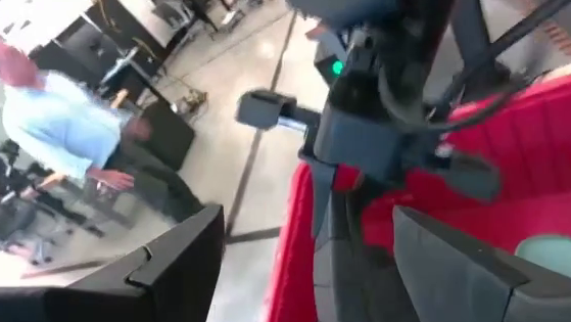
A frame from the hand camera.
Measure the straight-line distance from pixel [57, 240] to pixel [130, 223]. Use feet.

4.9

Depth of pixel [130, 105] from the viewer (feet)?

11.8

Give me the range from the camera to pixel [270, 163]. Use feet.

8.5

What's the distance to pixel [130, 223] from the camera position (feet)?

10.9

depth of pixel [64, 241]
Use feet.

13.2

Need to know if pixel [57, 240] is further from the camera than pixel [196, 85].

no

